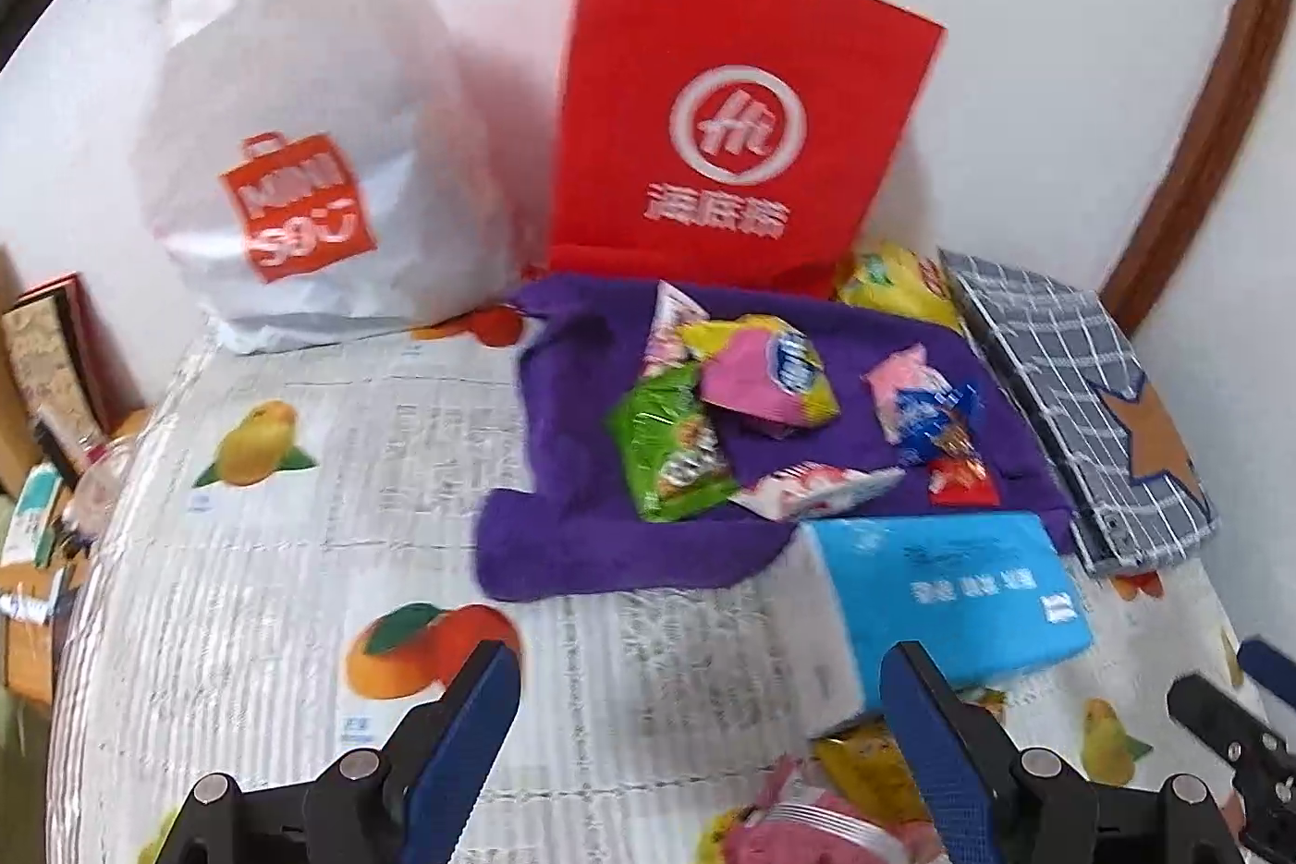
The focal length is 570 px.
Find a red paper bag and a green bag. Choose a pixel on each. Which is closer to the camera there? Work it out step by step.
Red paper bag: at (740, 125), depth ≈ 30.6 cm
Green bag: at (671, 448), depth ≈ 27.4 cm
Compare the depths: 27.4 < 30.6
Answer: green bag
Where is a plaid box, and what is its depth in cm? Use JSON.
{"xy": [1082, 402], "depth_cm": 45.0}
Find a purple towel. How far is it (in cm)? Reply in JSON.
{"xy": [583, 522], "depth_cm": 23.9}
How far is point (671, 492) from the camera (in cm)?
27.1
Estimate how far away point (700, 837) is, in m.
0.20
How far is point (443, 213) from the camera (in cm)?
28.5
